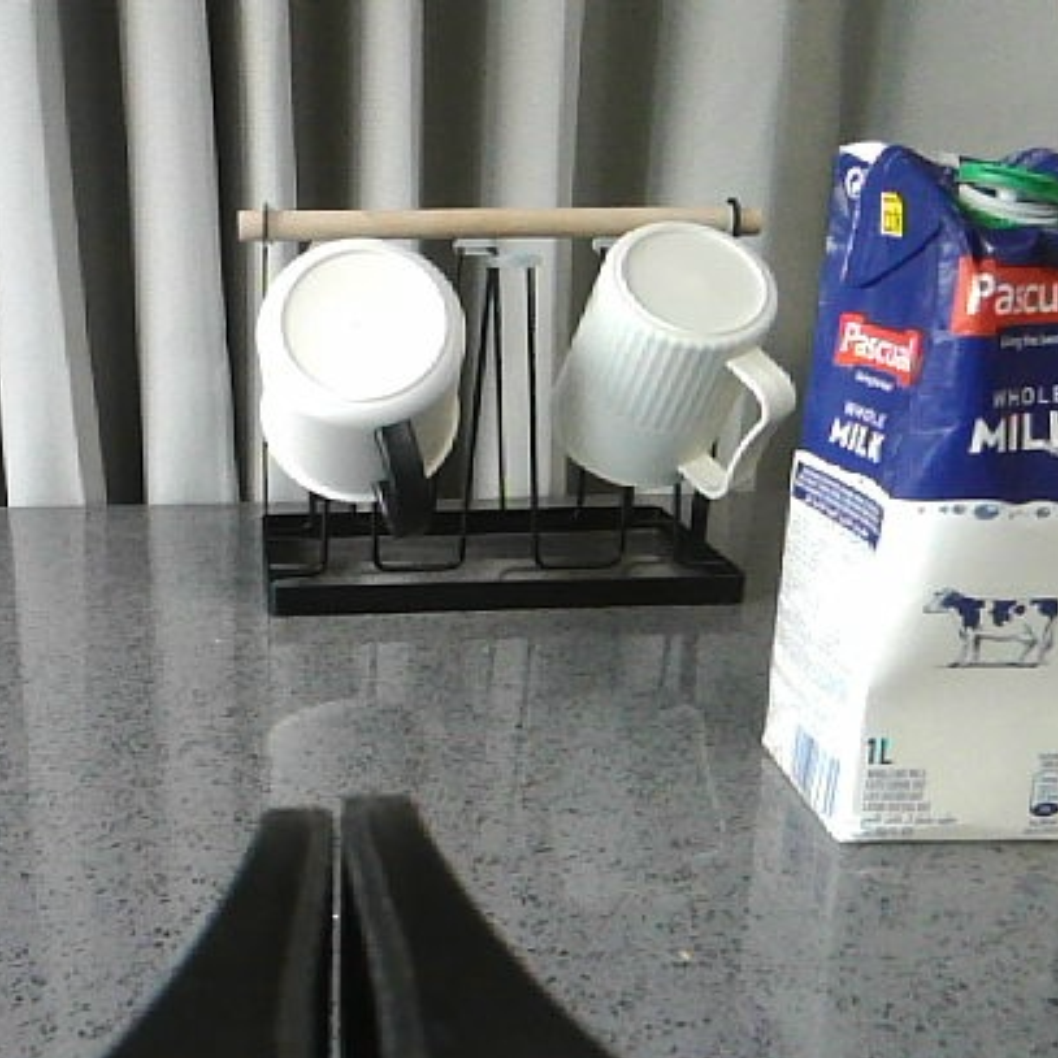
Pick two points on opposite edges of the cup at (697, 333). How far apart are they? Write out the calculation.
True size ~ 11.5 cm
Edges: (639, 487), (734, 239)
Apparent size = sqrt((734 - 639)**2 + (487 - 239)**2) = 266 px
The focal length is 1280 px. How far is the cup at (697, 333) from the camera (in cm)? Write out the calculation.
Depth = focal length * true size / apparent size = 1280 * 11.5 / 266 = 55.3 cm
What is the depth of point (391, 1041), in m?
0.076
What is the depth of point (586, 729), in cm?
46.6
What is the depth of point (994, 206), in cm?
34.1
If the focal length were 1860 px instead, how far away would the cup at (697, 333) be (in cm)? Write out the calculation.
Depth = focal length * true size / apparent size = 1860 * 11.5 / 266 = 80.4 cm
